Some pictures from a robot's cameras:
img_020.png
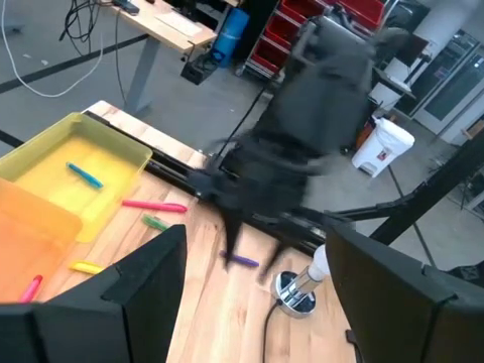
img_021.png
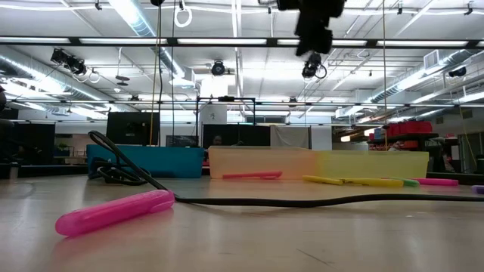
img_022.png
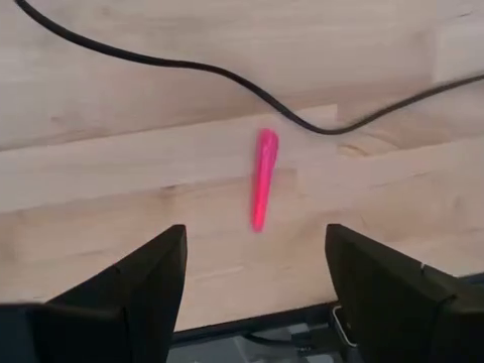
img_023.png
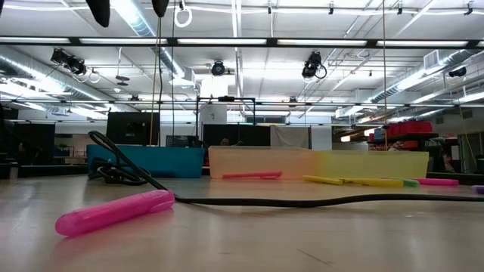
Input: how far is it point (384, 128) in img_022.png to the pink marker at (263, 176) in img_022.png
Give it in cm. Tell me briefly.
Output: About 10.8 centimetres apart.
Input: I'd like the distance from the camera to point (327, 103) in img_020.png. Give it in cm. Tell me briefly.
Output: Close to 25.6 centimetres.
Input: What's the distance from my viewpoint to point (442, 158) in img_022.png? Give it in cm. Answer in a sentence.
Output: The camera is 29.3 centimetres from point (442, 158) in img_022.png.
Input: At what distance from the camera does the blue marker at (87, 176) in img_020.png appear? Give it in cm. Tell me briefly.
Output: 63.4 centimetres.
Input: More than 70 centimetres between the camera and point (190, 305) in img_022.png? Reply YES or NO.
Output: NO
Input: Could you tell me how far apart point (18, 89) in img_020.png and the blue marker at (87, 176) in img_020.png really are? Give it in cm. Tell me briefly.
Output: About 196.6 centimetres, straight-line.
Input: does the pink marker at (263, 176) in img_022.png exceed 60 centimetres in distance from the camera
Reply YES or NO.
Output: NO
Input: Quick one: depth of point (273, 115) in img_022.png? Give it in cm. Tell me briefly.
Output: 25.2 centimetres from the camera.
